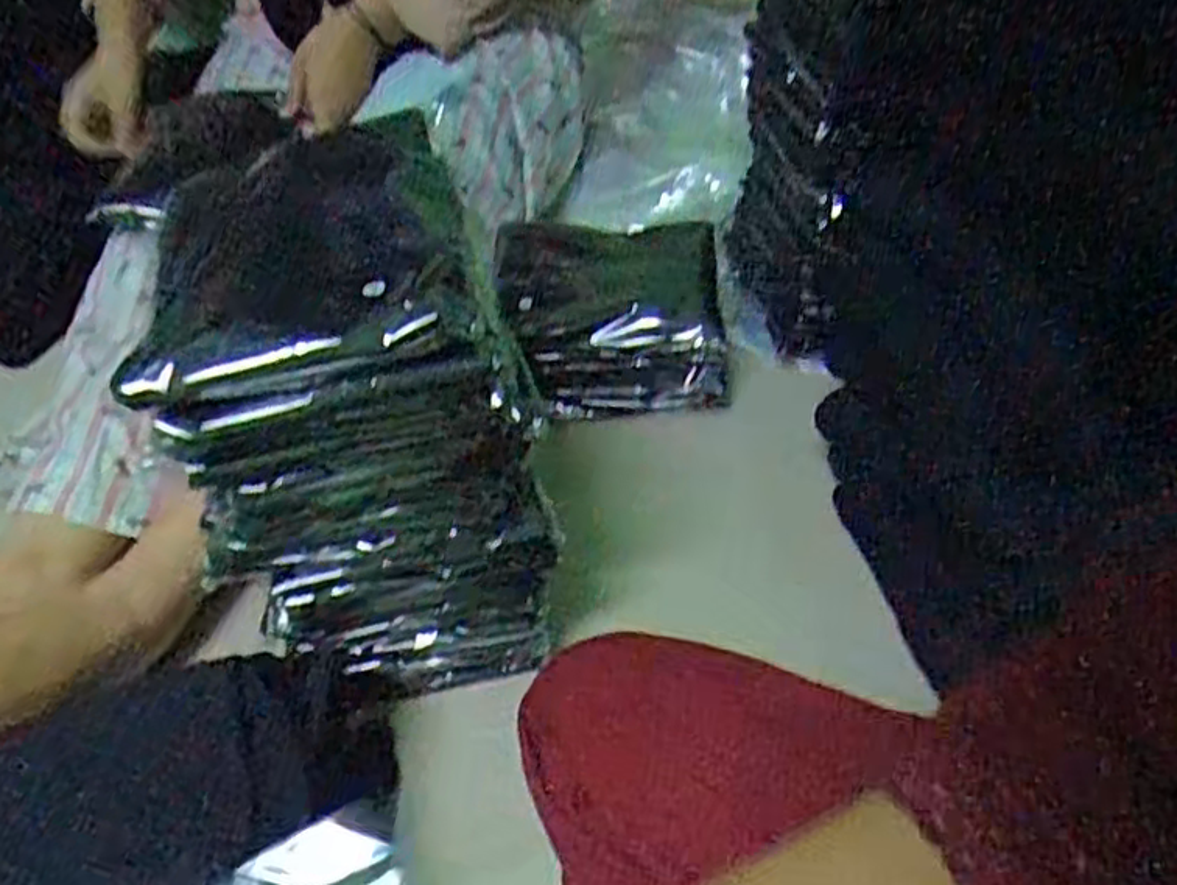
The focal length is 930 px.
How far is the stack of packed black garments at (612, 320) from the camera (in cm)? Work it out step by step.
Edges: (503, 318), (721, 318)
Physical size ~ 19.1 cm
Apparent size = 721 - 503 = 218 px
Distance from the camera = focal length * physical size / apparent size = 930 * 19.1 / 218 = 81.5 cm
